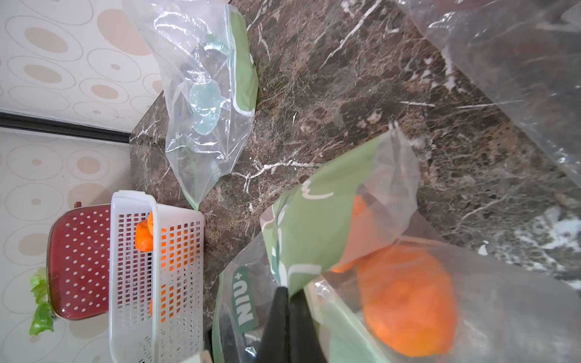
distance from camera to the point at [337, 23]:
25cm
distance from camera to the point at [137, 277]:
49cm
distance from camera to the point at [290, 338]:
7cm
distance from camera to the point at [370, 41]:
22cm
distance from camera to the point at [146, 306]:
50cm
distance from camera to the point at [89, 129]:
69cm
